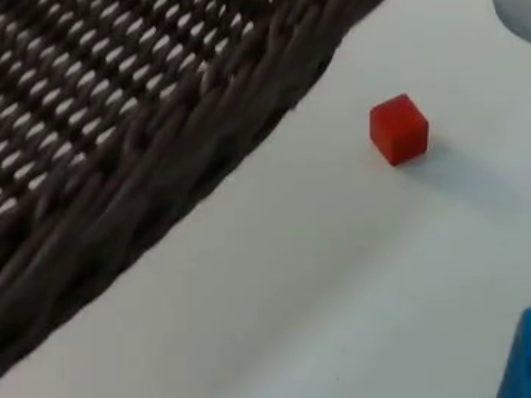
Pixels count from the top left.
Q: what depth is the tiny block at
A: 58.0 centimeters
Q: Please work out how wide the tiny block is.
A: 4.0 centimeters
